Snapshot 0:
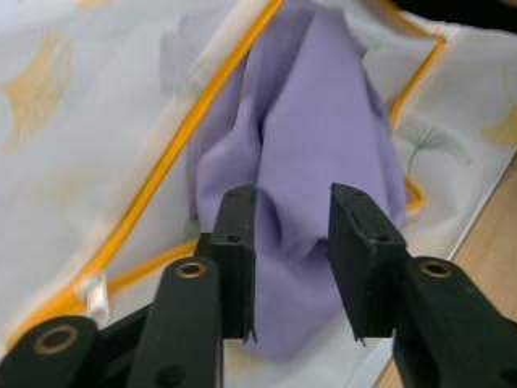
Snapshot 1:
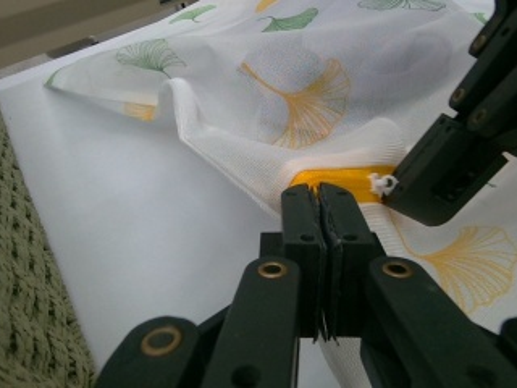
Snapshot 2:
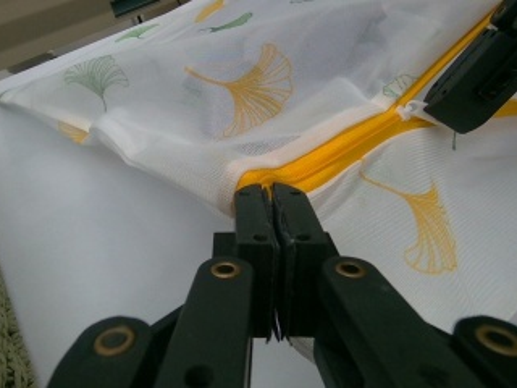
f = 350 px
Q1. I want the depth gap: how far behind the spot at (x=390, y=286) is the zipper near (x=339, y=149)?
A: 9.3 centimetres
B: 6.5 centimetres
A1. A: 9.3 centimetres

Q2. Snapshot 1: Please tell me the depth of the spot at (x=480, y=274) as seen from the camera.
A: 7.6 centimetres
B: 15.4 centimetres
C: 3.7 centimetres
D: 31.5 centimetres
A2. B: 15.4 centimetres

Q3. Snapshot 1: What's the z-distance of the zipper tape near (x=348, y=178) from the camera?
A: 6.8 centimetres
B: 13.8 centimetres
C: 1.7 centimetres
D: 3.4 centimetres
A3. B: 13.8 centimetres

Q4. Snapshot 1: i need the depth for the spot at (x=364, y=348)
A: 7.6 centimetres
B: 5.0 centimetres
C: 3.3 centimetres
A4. A: 7.6 centimetres

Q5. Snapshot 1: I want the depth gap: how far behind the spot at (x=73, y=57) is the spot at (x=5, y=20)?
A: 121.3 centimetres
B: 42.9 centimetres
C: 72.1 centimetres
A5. C: 72.1 centimetres

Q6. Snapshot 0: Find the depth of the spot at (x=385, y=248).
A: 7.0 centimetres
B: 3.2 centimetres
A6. A: 7.0 centimetres

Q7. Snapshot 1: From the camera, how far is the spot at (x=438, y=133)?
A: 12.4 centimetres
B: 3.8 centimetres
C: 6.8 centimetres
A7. A: 12.4 centimetres

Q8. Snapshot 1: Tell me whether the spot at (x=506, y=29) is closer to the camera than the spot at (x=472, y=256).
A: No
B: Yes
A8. B: Yes

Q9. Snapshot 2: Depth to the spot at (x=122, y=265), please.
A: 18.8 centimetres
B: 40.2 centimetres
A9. A: 18.8 centimetres

